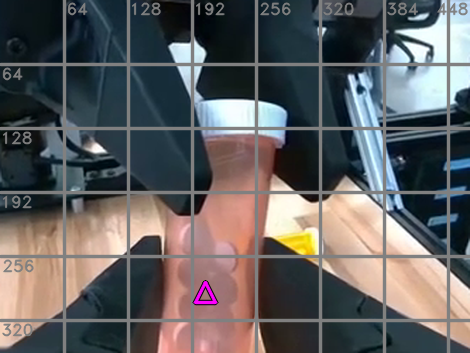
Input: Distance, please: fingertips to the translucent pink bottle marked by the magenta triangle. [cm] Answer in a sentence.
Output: From the end effector fingertips to the translucent pink bottle marked by the magenta triangle it is 1.5cm.
